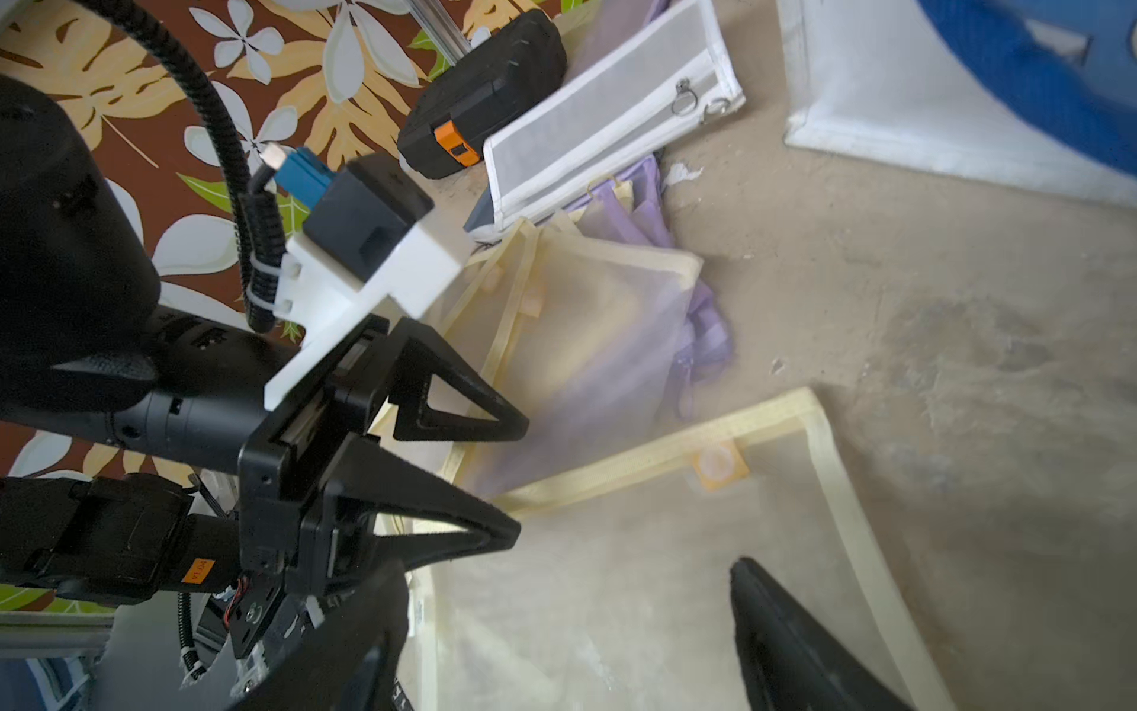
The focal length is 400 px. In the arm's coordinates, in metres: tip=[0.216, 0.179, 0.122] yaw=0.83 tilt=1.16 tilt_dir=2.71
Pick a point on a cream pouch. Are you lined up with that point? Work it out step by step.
Cream pouch: pixel (676, 585)
Going straight down, the gripper lands at: (714, 614)
Gap right in the image ≈ -0.015 m
Gap up in the image ≈ 0.011 m
Image right, in the arm's axes = (cos(yaw), sin(yaw)) = (cos(0.83), sin(0.83)) = (0.675, 0.738)
Image up, in the arm's axes = (-sin(yaw), cos(yaw)) = (-0.738, 0.675)
Move = gap right · image right + gap up · image up = -0.015 · (0.675, 0.738) + 0.011 · (-0.738, 0.675) = (-0.018, -0.004) m
New position = tip + move = (0.216, 0.179) + (-0.018, -0.004) = (0.198, 0.175) m
Length of the move = √((-0.018)² + (-0.004)²) = 0.018 m
Lined up (within 0.02 m)? 0.018 < 0.02, so yes
